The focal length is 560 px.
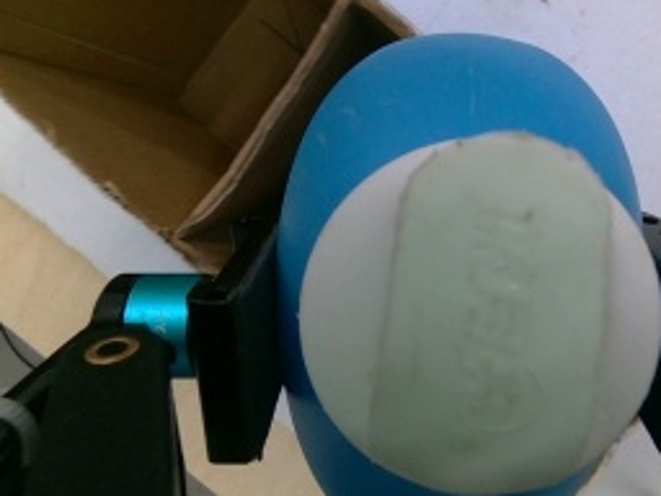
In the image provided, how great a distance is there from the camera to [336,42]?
0.590ft

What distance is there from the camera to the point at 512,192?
60 mm

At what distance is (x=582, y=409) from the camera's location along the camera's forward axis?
63mm

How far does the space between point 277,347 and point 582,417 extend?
51 mm

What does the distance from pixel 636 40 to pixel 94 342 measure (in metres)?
0.32

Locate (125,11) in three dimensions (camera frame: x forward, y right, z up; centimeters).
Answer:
(25.5, -9.0, 10.4)

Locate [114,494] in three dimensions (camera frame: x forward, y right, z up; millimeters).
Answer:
(55, -20, -23)

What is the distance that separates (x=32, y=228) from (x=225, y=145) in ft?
0.53

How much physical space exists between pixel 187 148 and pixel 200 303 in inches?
8.43

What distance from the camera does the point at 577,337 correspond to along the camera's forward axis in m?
0.06

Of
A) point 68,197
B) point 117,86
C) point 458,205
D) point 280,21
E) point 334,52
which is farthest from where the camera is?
point 68,197

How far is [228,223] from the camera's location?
0.21m

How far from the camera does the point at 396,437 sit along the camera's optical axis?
0.219 ft

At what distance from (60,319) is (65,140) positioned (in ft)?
0.85

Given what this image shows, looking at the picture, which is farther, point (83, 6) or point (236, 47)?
point (236, 47)

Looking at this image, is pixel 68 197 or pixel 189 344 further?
pixel 68 197

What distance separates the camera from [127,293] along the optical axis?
0.295 ft

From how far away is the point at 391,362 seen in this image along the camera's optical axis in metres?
0.07

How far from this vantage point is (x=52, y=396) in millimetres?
67

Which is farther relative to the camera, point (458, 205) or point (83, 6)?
point (83, 6)

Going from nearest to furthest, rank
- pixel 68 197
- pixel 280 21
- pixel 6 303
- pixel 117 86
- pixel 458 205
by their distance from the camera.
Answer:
1. pixel 458 205
2. pixel 117 86
3. pixel 280 21
4. pixel 68 197
5. pixel 6 303

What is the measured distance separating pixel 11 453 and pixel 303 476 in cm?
34.0

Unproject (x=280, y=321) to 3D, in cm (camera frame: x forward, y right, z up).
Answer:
(9.5, -0.8, -1.2)
